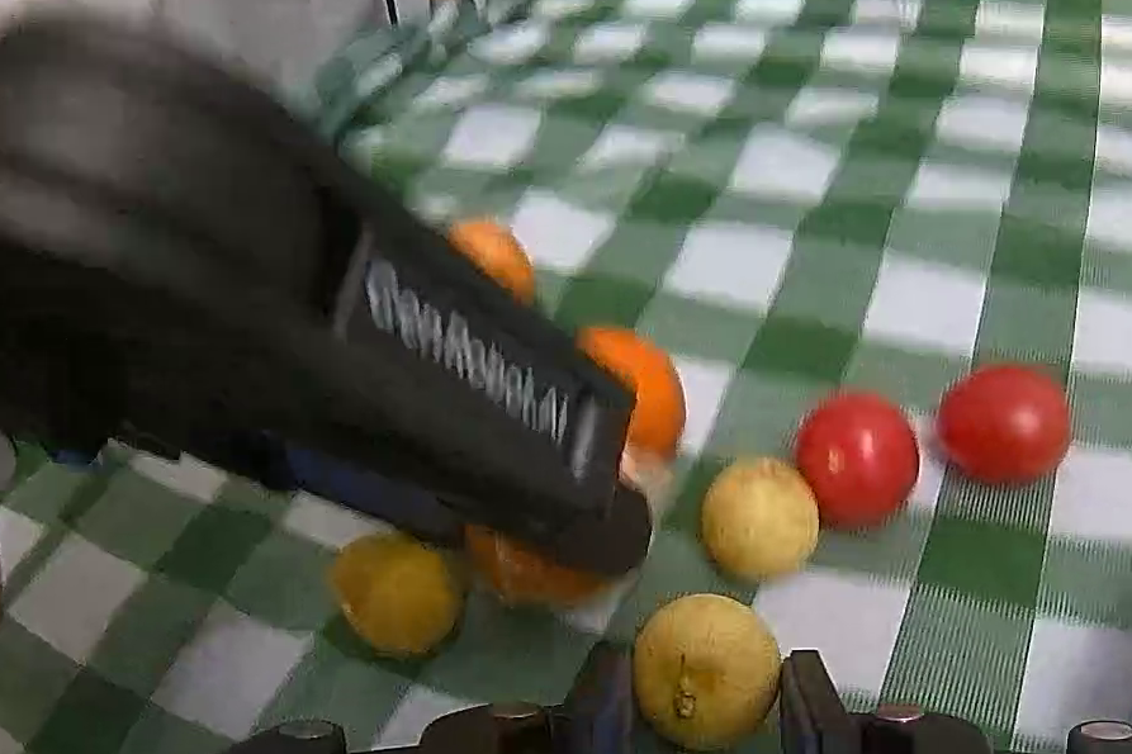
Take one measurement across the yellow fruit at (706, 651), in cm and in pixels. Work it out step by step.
Real span ≈ 2.5 cm
Edges: (706, 593), (706, 753)
Span in pixels = 753 - 593 = 160 px
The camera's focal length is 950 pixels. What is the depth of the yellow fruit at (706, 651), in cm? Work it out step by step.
Depth = focal length * real span / span in pixels = 950 * 2.5 / 160 = 14.8 cm
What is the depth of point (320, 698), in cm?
19.2
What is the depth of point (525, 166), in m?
0.34
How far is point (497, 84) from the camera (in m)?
0.41
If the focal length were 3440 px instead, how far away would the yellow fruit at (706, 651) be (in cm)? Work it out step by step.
Depth = focal length * real span / span in pixels = 3440 * 2.5 / 160 = 53.8 cm
